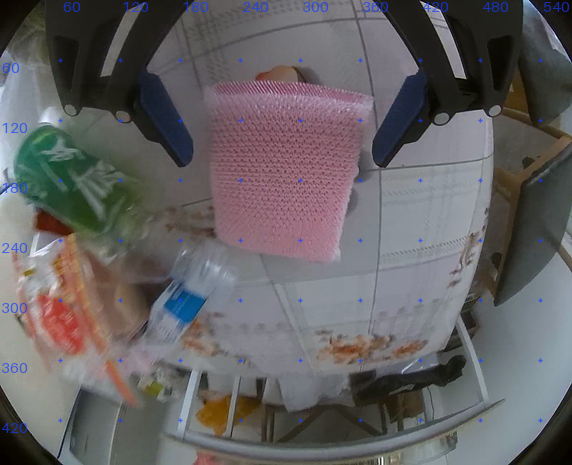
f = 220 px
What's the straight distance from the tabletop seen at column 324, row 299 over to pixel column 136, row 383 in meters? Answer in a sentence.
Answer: The tabletop seen at column 324, row 299 and pixel column 136, row 383 are 1.919 m apart.
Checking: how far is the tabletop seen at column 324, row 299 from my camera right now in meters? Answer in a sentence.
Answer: Relative to the camera, the tabletop seen at column 324, row 299 sits at a depth of 0.221 m.
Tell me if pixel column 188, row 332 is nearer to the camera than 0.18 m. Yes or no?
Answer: no
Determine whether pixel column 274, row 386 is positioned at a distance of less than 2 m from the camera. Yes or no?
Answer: yes
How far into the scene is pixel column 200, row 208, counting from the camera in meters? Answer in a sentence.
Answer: By my estimate, pixel column 200, row 208 is 0.163 m from the camera.
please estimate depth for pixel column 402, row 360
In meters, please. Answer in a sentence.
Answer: In this image, the depth of pixel column 402, row 360 is roughly 0.361 m.
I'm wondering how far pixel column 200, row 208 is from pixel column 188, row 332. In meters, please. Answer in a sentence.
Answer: The actual distance between pixel column 188, row 332 and pixel column 200, row 208 is close to 0.245 m.
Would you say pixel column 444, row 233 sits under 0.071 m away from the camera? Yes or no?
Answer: no
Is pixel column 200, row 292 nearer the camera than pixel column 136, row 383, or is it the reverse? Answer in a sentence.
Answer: From the camera's viewpoint, the closer of pixel column 200, row 292 and pixel column 136, row 383 is pixel column 200, row 292.
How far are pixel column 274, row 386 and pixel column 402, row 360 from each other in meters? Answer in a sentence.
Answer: A straight line from pixel column 274, row 386 to pixel column 402, row 360 would be 0.987 m long.
